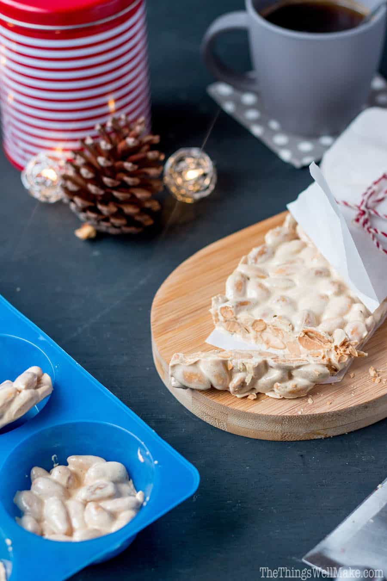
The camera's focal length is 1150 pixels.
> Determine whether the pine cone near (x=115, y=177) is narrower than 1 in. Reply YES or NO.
NO
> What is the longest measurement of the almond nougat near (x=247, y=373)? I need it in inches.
3.5
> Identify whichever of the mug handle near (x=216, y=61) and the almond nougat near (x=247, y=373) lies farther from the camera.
mug handle
